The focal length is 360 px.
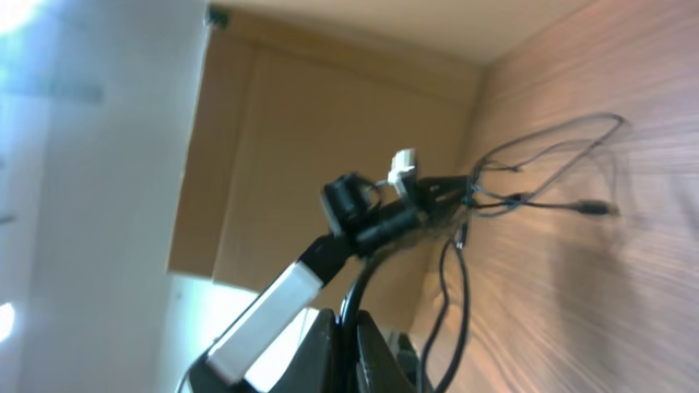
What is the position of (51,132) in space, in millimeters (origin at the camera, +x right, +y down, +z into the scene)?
(-1884, -401, 2244)

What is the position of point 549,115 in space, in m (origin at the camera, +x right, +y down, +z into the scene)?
(0.355, -0.139, 0.613)

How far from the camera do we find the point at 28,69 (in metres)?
2.19

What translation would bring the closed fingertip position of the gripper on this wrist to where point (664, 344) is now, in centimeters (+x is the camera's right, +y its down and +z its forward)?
(30.4, 10.8, 24.1)

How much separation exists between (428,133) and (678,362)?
0.74m

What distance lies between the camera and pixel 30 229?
2319mm

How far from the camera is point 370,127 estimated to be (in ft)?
3.19

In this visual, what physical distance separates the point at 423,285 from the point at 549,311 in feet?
1.74

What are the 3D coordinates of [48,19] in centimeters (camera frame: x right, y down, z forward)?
(-183.3, -108.5, 216.4)

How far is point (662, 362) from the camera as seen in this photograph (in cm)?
33.4

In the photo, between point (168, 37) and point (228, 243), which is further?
point (168, 37)

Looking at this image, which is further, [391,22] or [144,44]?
[144,44]

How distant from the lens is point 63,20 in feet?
7.11

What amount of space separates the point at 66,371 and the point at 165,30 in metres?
2.43

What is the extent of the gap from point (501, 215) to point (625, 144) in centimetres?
26.9

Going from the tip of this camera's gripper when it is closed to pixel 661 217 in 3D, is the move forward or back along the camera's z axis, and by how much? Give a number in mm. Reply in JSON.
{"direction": "forward", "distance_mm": 274}

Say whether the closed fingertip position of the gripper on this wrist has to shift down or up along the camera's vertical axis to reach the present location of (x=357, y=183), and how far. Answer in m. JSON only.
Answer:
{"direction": "up", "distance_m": 0.052}

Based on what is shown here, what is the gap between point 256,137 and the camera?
97.4cm

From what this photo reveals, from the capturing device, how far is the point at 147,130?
225.6cm

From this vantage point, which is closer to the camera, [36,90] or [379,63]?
[379,63]

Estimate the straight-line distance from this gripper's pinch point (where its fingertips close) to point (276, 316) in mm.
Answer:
417

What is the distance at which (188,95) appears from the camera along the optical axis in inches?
87.70

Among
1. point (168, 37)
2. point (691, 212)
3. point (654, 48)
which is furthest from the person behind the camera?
point (168, 37)

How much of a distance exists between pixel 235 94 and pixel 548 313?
0.87m

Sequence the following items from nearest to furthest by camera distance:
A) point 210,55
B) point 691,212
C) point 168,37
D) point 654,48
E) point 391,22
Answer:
point 691,212 → point 654,48 → point 391,22 → point 210,55 → point 168,37

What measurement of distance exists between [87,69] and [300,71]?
200.2 cm

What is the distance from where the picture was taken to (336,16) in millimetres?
874
